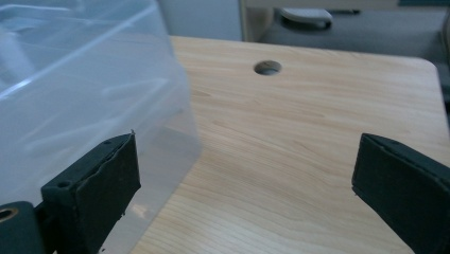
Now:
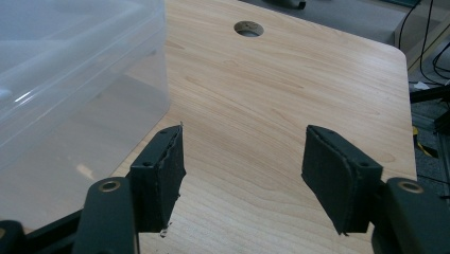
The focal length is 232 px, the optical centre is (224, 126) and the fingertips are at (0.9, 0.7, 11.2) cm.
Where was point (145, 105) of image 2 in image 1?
[179, 152]
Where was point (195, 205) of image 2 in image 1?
[229, 239]
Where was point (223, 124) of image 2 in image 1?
[249, 161]
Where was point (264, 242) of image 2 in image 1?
out of view
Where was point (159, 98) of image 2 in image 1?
[190, 145]
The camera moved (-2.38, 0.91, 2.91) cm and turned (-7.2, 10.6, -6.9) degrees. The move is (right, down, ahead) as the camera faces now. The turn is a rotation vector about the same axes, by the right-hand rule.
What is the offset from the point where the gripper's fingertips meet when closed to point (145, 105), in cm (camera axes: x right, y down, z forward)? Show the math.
Match in image 1: (179, 152)
Lens distortion: small, but the parallax is too slight for a reliable depth
Depth by eye ≈ 22.0 cm
Right of the camera = (x - centre x) × depth / focal length = (145 - 224) × 22.0 / 232 = -7.5 cm
Down from the camera = (y - centre y) × depth / focal length = (105 - 126) × 22.0 / 232 = -2.0 cm
From the fingertips = (right, down, depth) - fingertips = (-7.5, -2.0, 22.0) - (0.9, 0.7, 11.2) = (-8.4, -2.7, 10.8) cm
If I closed now, would that point be between the fingertips? no
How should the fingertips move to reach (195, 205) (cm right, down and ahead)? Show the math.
Match in image 1: (229, 239)
Lens distortion: small
Without the rotation = (229, 239) rotated by (7.2, -10.6, 6.9) degrees = (175, 204)
Disparity in x = 175 - 195 = -20 px
Pixels from centre = 175 - 224 = -49 px
Depth = (focal length × move right - pixels from centre × move ahead) / disparity = (232 × (-2.38) - (-49) × 2.91) / (-20) = (-552.16 - (-142.59)) / (-20) = -409.57 / (-20) = 20.5 cm
Right of the camera = (x - centre x) × depth / focal length = (195 - 224) × 20.5 / 232 = -2.6 cm
Down from the camera = (y - centre y) × depth / focal length = (205 - 126) × 20.5 / 232 = 7.0 cm
From the fingertips = (right, down, depth) - fingertips = (-2.6, 7.0, 20.5) - (0.9, 0.7, 11.2) = (-3.5, 6.3, 9.3) cm
If I closed now, would that point be between the fingertips? no
